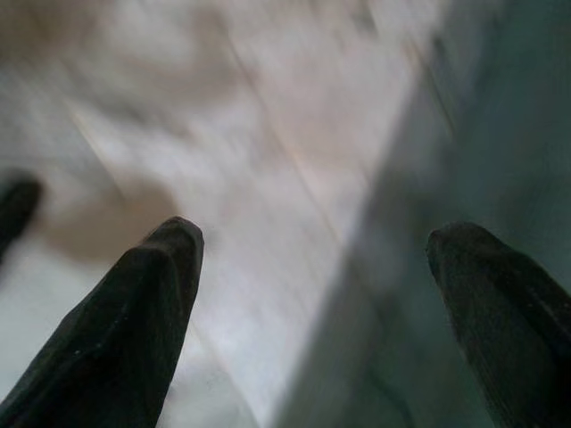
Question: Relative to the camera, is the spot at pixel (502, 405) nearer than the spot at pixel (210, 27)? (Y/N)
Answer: Y.

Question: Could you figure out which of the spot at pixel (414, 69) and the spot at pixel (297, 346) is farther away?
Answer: The spot at pixel (414, 69).

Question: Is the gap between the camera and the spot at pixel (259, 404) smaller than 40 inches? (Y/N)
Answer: Y.

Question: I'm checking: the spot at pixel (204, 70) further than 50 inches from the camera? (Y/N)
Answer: N.

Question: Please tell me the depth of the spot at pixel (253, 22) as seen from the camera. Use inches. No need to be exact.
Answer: 26 inches.

